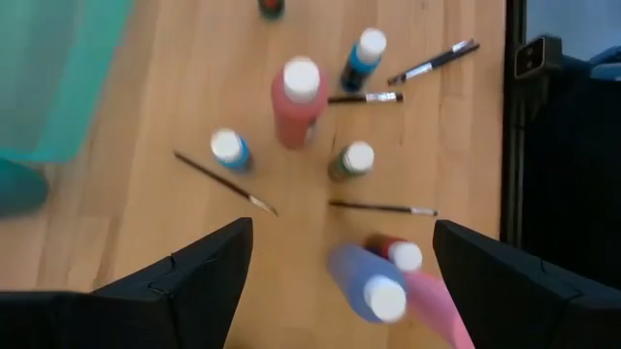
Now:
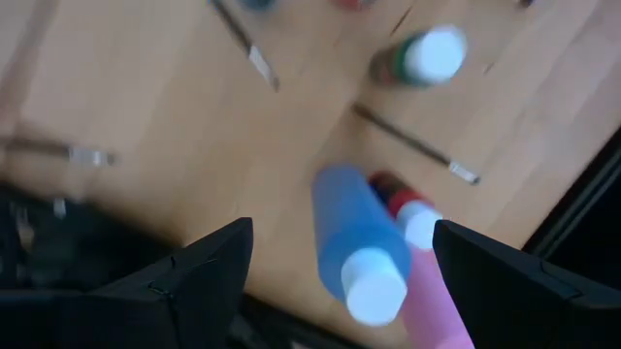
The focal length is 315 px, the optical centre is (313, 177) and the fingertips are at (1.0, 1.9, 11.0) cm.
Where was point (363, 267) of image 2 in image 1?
[373, 287]
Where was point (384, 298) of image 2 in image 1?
[393, 297]
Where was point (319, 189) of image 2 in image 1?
[334, 267]
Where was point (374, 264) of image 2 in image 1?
[379, 283]
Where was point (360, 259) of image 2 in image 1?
[370, 284]
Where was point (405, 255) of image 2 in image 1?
[399, 276]
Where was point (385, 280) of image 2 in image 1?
[390, 288]
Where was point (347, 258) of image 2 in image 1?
[364, 289]
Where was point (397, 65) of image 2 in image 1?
[342, 168]
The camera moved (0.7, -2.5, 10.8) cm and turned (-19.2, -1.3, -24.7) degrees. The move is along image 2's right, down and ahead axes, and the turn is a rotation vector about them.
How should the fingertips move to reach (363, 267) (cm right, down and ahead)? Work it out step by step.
Same point in image 1: (373, 287)
Lens distortion: small
With the camera's turn undone = (373, 287) rotated by (19.2, 1.3, 24.7) degrees = (349, 196)
Shift in y = 196 - 267 = -71 px
Pixels from centre = 196 - 177 = 19 px
Depth = (focal length * move down - pixels from centre * move ahead) / shift = (315 * (-2.5) - 19 * 10.8) / (-71) = (-787.5 - 205.2) / (-71) = -992.7 / (-71) = 14.0 cm
Right of the camera = (x - centre x) * depth / focal length = (363 - 313) * 14.0 / 315 = 2.2 cm
Down from the camera = (y - centre y) * depth / focal length = (267 - 177) * 14.0 / 315 = 4.0 cm
From the fingertips = (right, down, depth) - fingertips = (2.2, 4.0, 14.0) - (1.0, 1.9, 11.0) = (1.2, 2.1, 3.0) cm
Between the fingers? no
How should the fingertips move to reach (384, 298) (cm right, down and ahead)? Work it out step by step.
Same point in image 1: (393, 297)
Lens distortion: small
With the camera's turn undone = (393, 297) rotated by (19.2, 1.3, 24.7) degrees = (362, 211)
Shift in y = 211 - 298 = -87 px
Pixels from centre = 211 - 177 = 34 px
Depth = (focal length * move down - pixels from centre * move ahead) / shift = (315 * (-2.5) - 34 * 10.8) / (-87) = (-787.5 - 367.2) / (-87) = -1154.7 / (-87) = 13.3 cm
Right of the camera = (x - centre x) * depth / focal length = (384 - 313) * 13.3 / 315 = 3.0 cm
Down from the camera = (y - centre y) * depth / focal length = (298 - 177) * 13.3 / 315 = 5.1 cm
From the fingertips = (right, down, depth) - fingertips = (3.0, 5.1, 13.3) - (1.0, 1.9, 11.0) = (2.0, 3.2, 2.3) cm
Between the fingers? no
